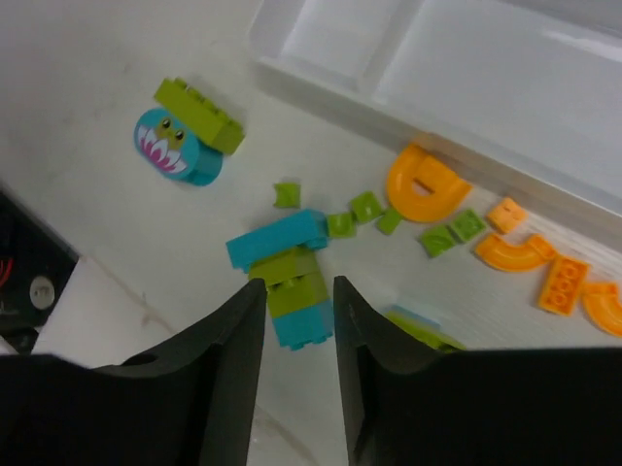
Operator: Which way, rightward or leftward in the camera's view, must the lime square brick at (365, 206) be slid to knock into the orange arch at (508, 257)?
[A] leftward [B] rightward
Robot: B
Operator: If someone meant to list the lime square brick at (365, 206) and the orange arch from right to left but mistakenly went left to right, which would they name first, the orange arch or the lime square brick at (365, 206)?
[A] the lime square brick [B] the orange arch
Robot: A
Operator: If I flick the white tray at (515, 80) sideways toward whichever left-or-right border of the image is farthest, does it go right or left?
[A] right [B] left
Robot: B
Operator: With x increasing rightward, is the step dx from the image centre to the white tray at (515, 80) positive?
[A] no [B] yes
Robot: B
